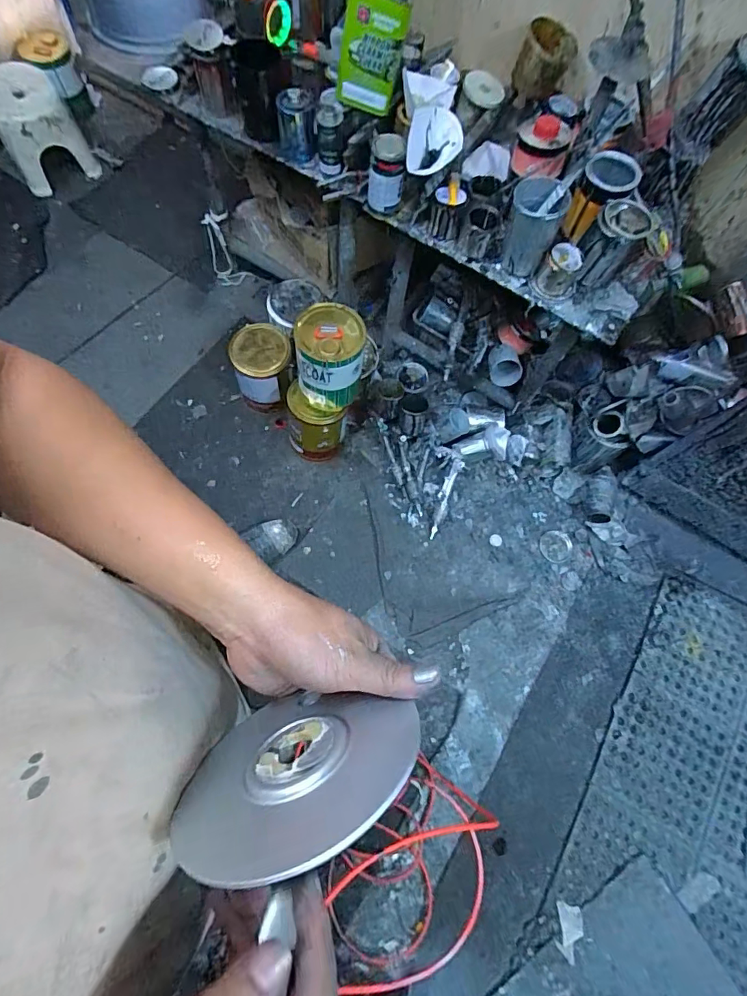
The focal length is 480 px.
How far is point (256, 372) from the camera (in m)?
1.32
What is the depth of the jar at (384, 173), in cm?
99.7
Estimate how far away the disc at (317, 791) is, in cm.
26.7
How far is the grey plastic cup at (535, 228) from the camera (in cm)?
96.9
